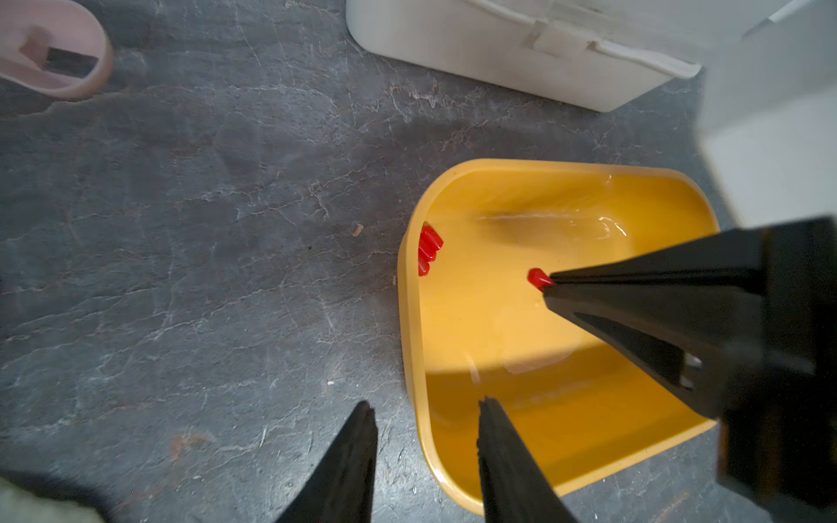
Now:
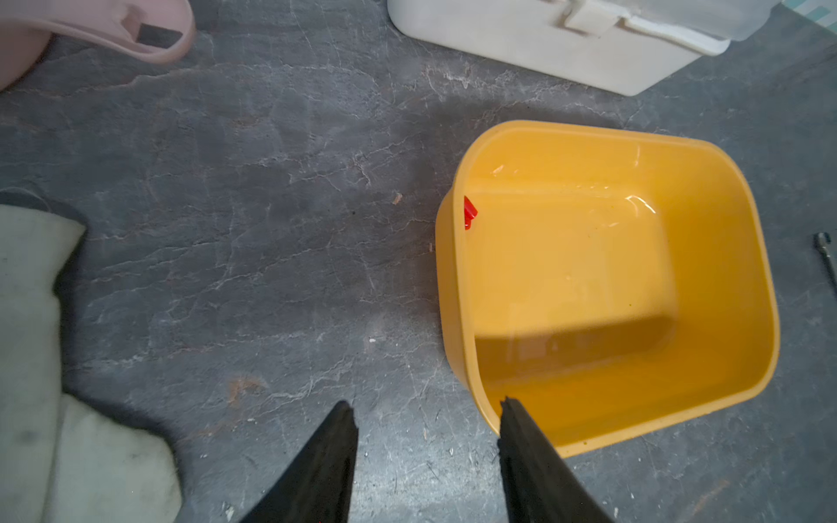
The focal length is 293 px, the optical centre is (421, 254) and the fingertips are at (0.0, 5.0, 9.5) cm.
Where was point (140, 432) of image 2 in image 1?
[67, 504]
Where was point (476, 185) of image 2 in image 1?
[442, 214]
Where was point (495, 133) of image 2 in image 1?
[457, 172]
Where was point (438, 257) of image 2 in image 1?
[399, 292]
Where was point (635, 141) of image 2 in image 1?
[606, 173]
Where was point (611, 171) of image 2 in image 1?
[582, 197]
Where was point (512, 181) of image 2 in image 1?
[480, 208]
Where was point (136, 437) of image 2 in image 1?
[61, 512]
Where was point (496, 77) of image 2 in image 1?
[465, 95]
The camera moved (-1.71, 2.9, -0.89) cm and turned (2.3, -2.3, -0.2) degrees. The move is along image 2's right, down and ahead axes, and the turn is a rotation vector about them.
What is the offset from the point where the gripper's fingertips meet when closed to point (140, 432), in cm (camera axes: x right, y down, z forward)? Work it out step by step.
Match in image 1: (67, 504)
Lens distortion: small
With the camera's turn undone = (67, 504) rotated by (-2.3, 2.3, 0.2) degrees = (82, 511)
Shift in y = 511 - 432 = 79 px
Pixels from centre = 511 - 254 = 257 px
Depth = (focal length · move down - pixels from centre · move ahead) / shift = (293 · 2.9 - 257 · (-0.89)) / 79 = (849.7 - (-228.73)) / 79 = 1078.43 / 79 = 13.7 cm
Right of the camera ≈ -13.2 cm
Down from the camera ≈ 7.8 cm
Offset = (right, down, depth) - fingertips = (-13.2, 7.8, 13.7) - (0.0, 5.0, 9.5) = (-13.2, 2.8, 4.2) cm
Between the fingers? no
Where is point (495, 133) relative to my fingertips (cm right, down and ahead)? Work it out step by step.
Match in image 1: (457, 172)
Lens distortion: small
With the camera's turn undone = (457, 172) rotated by (-2.3, 2.3, 0.2) degrees = (469, 184)
Shift in y = 184 - 133 = 51 px
Pixels from centre = 184 - 254 = -70 px
Depth = (focal length · move down - pixels from centre · move ahead) / shift = (293 · 2.9 - (-70) · (-0.89)) / 51 = (849.7 - 62.3) / 51 = 787.4 / 51 = 15.4 cm
Right of the camera ≈ 3.9 cm
Down from the camera ≈ -6.0 cm
Offset = (right, down, depth) - fingertips = (3.9, -6.0, 15.4) - (0.0, 5.0, 9.5) = (3.9, -11.0, 5.9) cm
Between the fingers? no
